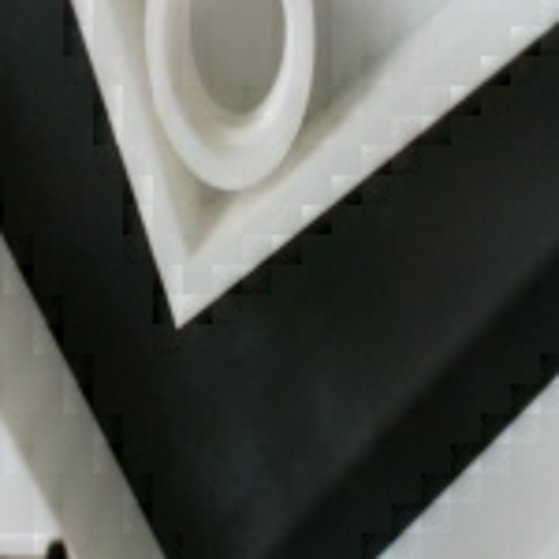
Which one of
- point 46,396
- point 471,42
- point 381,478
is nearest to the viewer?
point 471,42

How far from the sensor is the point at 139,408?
0.158 m

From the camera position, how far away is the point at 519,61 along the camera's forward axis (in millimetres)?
143

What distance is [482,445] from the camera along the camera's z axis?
6.38 inches

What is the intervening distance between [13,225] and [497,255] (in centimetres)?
12.3

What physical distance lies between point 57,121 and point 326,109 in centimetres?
6.5

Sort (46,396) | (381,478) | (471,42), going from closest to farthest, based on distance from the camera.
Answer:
(471,42), (46,396), (381,478)

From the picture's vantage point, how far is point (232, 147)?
0.396 ft

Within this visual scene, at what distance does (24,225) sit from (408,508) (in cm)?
11.1

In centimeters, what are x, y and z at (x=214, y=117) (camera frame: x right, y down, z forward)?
(-1.5, -2.0, 13.2)

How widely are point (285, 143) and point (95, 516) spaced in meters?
0.072

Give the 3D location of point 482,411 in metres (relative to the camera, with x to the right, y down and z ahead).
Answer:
(0.055, 0.020, 0.160)

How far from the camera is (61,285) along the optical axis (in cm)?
15.1

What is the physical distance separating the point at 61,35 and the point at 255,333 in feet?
0.205

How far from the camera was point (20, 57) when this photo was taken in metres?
0.141

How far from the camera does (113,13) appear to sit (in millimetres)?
112

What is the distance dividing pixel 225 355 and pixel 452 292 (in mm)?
60

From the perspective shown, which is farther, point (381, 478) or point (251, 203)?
point (381, 478)

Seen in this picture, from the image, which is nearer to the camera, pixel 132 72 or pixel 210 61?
pixel 132 72

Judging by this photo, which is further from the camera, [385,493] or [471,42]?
[385,493]

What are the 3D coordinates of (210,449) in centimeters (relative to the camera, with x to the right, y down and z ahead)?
(-1.9, 2.6, 16.1)

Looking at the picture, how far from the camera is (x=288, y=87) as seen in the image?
0.116 m

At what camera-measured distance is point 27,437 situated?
0.437ft
